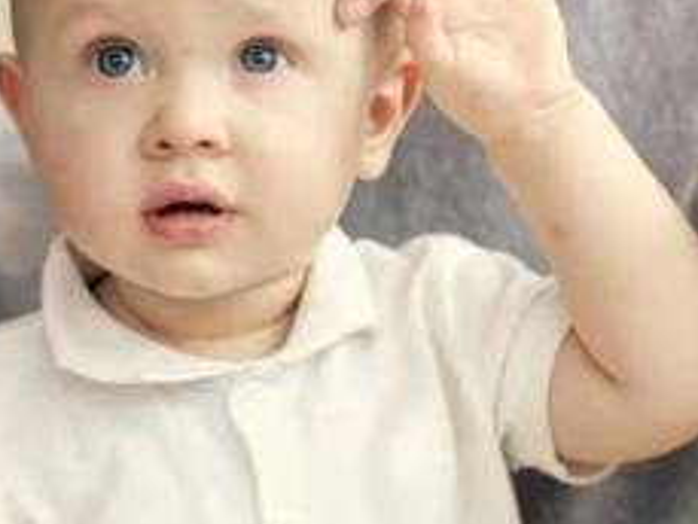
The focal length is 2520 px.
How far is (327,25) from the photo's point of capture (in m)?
0.95

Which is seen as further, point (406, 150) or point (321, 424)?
point (406, 150)

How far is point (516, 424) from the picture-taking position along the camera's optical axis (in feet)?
3.49

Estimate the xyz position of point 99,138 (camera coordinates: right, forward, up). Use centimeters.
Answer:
(-9, 94, 5)

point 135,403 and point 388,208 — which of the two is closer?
point 135,403

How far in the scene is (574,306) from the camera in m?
1.03

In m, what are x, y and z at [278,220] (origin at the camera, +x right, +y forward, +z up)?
(-0.03, 0.96, 0.02)

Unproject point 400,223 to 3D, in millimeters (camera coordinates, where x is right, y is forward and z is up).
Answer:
(27, 1307, 20)

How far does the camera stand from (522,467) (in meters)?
1.18

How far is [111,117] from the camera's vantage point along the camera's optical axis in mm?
939

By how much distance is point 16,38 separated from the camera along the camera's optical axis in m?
0.98

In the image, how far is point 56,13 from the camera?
0.95 metres

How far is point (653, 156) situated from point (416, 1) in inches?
12.6

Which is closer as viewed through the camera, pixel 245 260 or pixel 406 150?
pixel 245 260

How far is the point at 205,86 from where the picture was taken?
3.06 ft

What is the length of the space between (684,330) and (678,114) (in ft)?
0.87

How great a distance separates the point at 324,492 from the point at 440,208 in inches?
12.5

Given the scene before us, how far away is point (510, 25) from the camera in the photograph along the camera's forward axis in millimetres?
1023

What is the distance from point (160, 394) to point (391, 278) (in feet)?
0.42

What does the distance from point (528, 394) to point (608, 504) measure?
200mm

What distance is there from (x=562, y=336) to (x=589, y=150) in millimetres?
83
